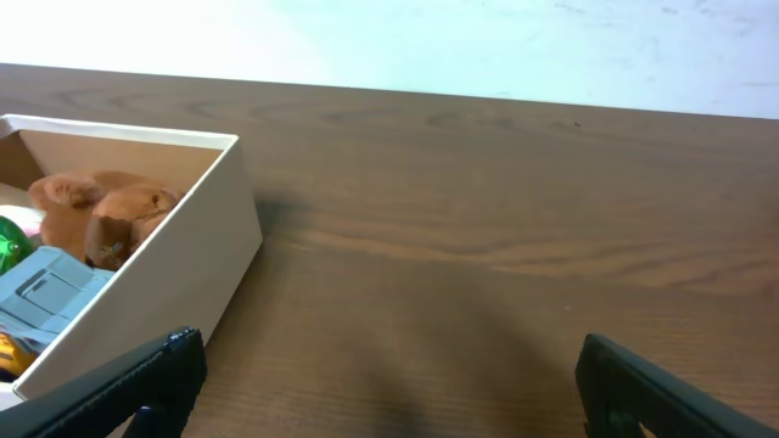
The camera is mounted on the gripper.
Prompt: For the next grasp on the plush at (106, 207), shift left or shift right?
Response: I'd say left.

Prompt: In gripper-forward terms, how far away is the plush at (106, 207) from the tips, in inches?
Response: Close to 5.9 inches.

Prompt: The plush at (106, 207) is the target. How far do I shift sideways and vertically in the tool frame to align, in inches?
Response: The gripper should go 6.9 inches to the left and 0.9 inches down.

